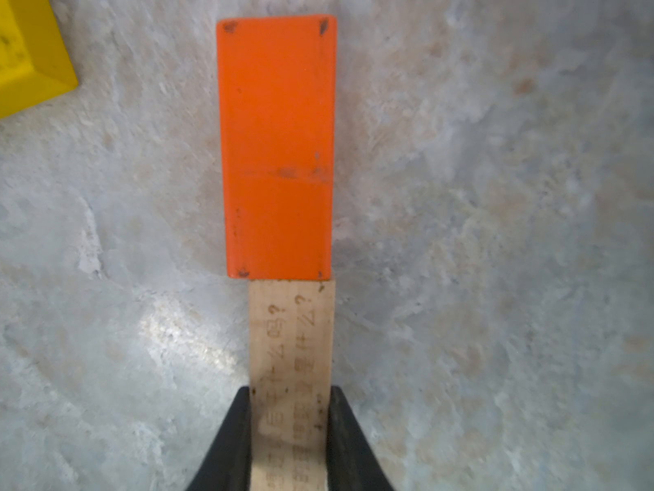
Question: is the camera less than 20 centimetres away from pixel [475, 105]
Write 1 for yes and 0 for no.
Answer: 1

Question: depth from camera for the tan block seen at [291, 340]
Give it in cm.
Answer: 7.9

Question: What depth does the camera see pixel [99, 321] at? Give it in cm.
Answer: 9.0

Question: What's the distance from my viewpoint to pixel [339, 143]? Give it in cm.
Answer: 8.5

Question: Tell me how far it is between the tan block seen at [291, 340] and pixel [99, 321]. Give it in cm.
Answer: 7.3

